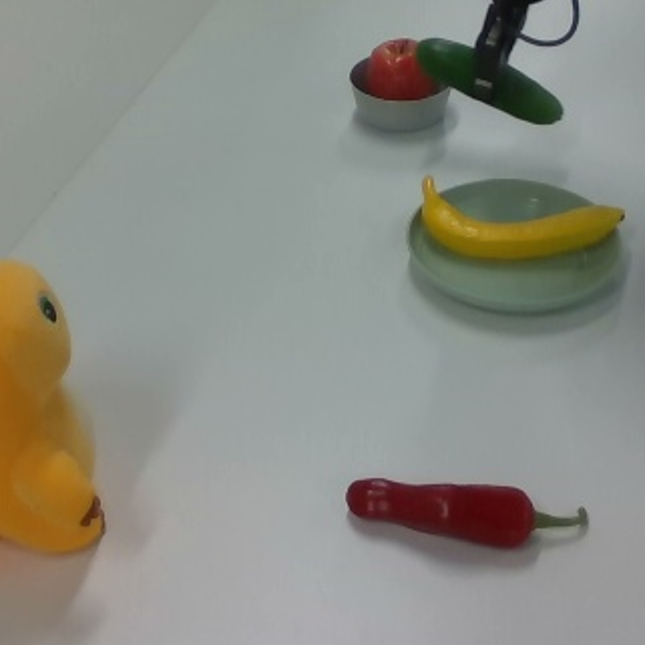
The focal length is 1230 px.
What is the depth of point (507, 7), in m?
1.16
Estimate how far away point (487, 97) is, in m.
1.24
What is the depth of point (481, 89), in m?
1.24
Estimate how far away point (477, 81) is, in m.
1.24
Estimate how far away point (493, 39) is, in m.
1.16
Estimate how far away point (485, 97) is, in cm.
124.1
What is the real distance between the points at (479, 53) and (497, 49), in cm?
2.1
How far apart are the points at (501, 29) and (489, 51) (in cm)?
2.4
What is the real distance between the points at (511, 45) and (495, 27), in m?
0.04
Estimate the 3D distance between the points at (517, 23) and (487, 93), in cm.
8.3
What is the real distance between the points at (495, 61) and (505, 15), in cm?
4.4
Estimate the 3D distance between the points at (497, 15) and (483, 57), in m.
0.04
